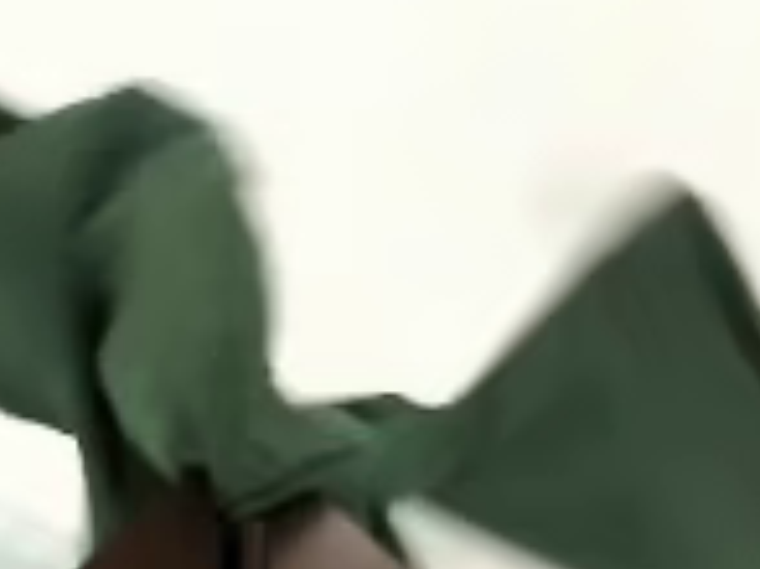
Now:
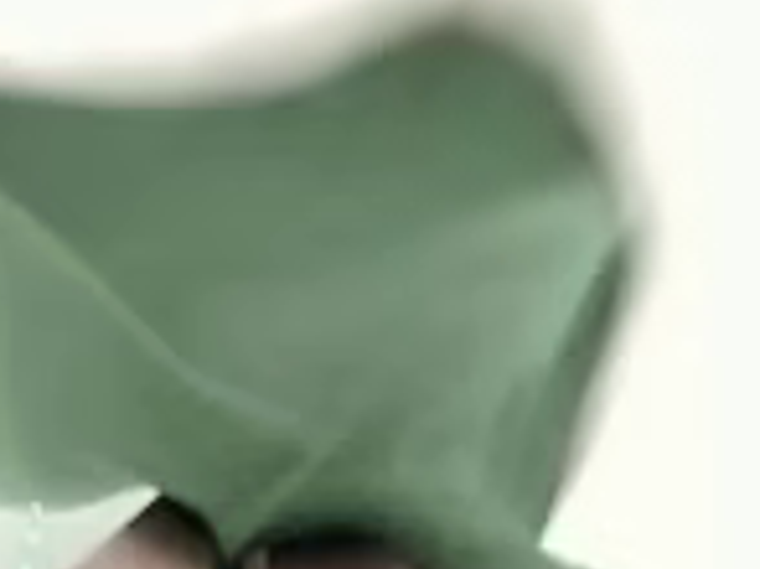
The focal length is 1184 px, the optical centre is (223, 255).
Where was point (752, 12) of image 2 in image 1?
out of view
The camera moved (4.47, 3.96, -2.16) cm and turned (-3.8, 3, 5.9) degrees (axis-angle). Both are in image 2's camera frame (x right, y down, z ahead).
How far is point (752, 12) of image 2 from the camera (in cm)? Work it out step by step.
Match in image 1: out of view, so can't triangulate
Estimated depth ≈ 45.6 cm
